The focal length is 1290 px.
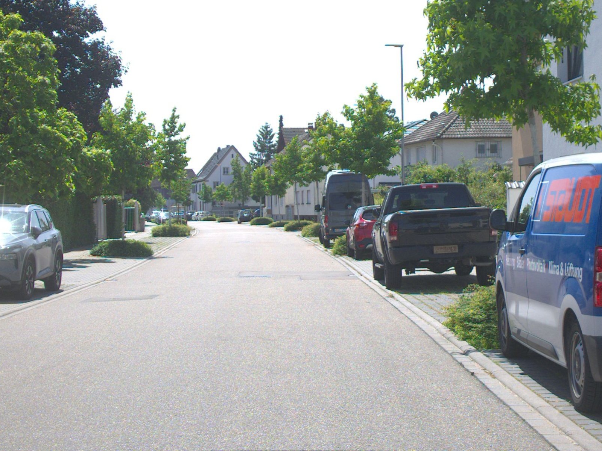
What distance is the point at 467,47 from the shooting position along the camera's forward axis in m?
13.6

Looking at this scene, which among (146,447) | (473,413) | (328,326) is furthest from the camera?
(328,326)

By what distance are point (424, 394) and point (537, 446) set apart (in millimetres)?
2235

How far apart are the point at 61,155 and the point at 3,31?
5.93 metres

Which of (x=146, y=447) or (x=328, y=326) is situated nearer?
(x=146, y=447)

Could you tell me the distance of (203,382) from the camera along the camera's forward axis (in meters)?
11.1

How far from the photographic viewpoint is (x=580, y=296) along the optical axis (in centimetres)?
918

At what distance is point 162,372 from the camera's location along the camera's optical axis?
11.9 metres

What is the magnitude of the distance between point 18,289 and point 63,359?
31.9ft

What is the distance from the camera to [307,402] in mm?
10008

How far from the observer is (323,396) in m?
10.3

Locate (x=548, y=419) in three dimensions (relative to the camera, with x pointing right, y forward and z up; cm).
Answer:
(180, 937, -140)

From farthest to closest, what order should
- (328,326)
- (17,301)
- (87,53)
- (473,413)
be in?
(87,53), (17,301), (328,326), (473,413)

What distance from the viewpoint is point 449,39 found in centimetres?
1422

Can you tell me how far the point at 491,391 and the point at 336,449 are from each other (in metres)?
2.91

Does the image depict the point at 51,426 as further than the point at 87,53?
No

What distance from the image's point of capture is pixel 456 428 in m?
8.95

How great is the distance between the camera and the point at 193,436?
27.8ft

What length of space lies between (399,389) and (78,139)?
2603 centimetres

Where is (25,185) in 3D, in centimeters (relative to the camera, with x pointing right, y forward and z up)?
(-739, 3460, 108)

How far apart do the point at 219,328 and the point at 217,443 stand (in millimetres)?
7772

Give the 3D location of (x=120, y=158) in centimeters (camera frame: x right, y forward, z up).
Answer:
(-567, 4055, 211)

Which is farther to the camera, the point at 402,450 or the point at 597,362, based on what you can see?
the point at 597,362
